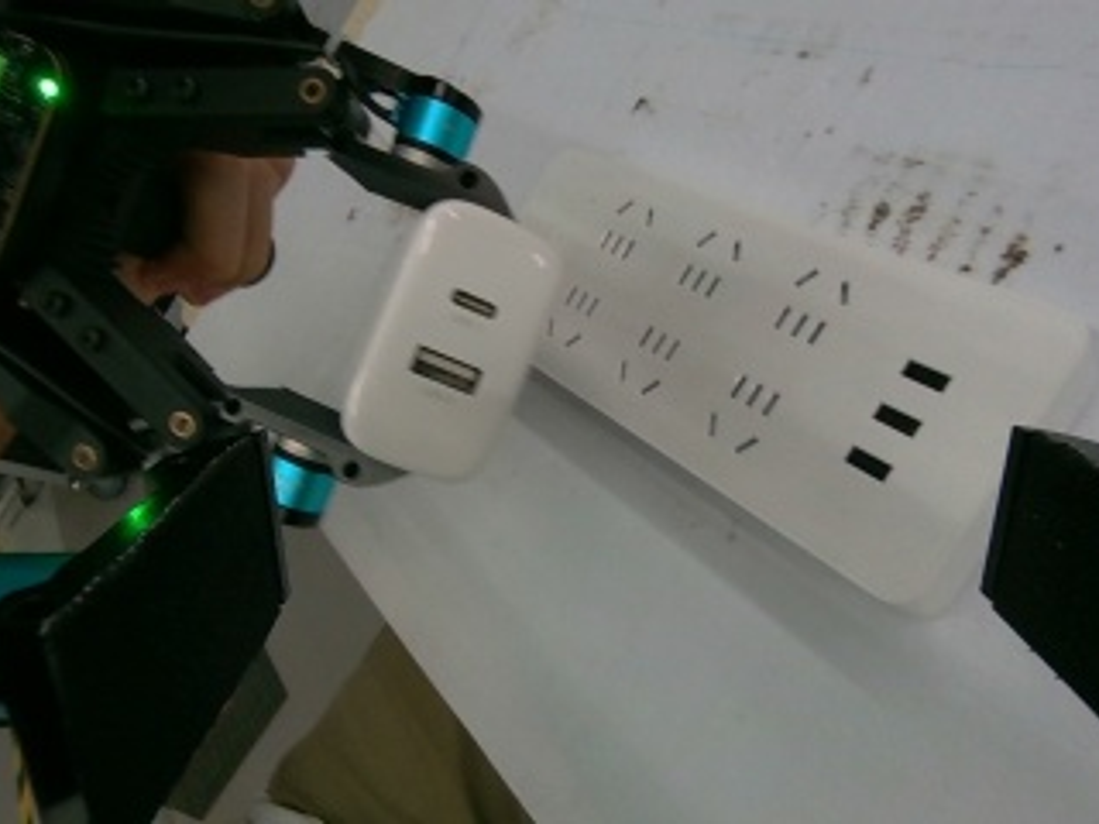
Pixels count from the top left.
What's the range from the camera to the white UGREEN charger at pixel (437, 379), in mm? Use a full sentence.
The estimated depth of the white UGREEN charger at pixel (437, 379) from the camera is 128 mm.
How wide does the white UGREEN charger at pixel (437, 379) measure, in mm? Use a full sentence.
Side to side, the width of the white UGREEN charger at pixel (437, 379) is about 26 mm.
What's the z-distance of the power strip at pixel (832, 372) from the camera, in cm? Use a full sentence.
Relative to the camera, the power strip at pixel (832, 372) sits at a depth of 21.4 cm.
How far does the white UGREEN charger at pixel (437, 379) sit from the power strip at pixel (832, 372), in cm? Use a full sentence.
A straight line from the power strip at pixel (832, 372) to the white UGREEN charger at pixel (437, 379) would be 13.3 cm long.
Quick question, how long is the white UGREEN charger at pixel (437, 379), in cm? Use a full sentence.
Along its longest axis, the white UGREEN charger at pixel (437, 379) measures 4.5 cm.
